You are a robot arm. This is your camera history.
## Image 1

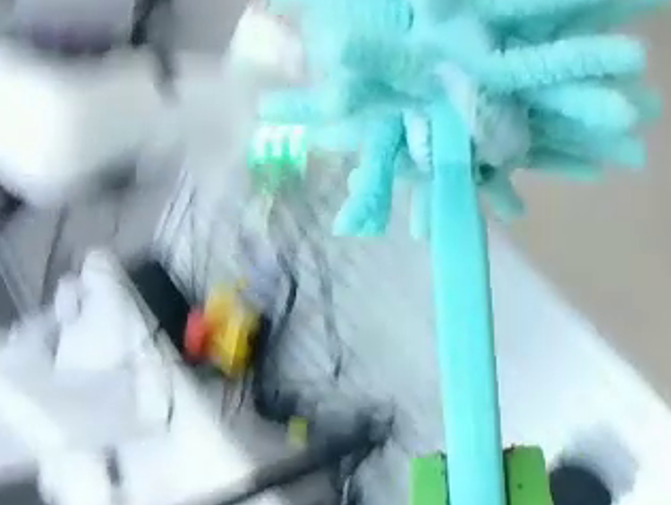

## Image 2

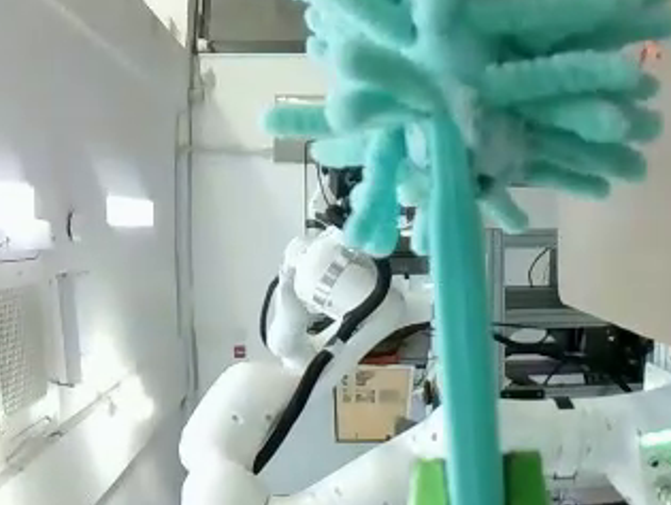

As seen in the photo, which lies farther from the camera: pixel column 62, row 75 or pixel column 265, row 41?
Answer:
Pixel column 265, row 41.
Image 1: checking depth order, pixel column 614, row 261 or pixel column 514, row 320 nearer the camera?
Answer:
Pixel column 614, row 261.
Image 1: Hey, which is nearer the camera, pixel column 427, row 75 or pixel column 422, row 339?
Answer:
Pixel column 427, row 75.
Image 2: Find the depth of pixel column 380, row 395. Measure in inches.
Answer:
142.7 inches.
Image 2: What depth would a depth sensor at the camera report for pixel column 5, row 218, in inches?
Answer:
120.2 inches.
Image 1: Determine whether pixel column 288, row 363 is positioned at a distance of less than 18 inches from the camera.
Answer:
No.
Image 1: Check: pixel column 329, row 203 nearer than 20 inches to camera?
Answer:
No.
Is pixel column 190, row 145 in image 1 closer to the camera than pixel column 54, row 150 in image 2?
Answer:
Yes.
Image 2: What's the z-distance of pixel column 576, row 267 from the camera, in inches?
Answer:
44.3 inches.
